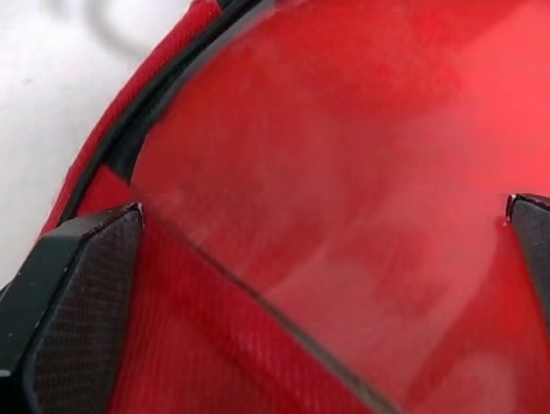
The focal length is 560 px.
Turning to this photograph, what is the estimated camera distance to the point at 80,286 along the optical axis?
73 millimetres

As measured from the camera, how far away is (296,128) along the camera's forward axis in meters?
0.114

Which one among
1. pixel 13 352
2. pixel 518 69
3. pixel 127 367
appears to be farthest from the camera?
pixel 518 69

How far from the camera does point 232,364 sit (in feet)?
0.290

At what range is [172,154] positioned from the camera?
4.35 inches

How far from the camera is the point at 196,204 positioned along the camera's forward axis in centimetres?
10.6

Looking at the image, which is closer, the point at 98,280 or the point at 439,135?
the point at 98,280

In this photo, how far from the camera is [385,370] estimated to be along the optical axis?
9.2cm

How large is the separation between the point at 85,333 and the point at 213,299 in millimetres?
24

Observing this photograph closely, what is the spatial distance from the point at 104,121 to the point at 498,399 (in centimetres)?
8.6

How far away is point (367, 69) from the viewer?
0.121 metres

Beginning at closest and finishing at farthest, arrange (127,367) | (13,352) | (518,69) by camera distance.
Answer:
(13,352) → (127,367) → (518,69)

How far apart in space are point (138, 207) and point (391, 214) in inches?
1.85

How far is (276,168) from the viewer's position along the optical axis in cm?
10.9

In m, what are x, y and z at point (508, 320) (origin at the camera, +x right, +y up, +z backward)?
(0.040, -0.019, -0.097)

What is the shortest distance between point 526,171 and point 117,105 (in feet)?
0.270

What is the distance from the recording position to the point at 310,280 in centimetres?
10.0

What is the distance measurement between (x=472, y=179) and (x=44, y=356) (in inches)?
3.25

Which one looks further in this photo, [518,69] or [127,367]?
[518,69]

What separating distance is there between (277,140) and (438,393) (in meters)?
0.054

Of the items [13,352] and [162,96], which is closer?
[13,352]

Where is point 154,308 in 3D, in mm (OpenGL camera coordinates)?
(-20, -17, -94)

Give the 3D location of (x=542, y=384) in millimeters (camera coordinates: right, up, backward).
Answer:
(42, -28, -90)
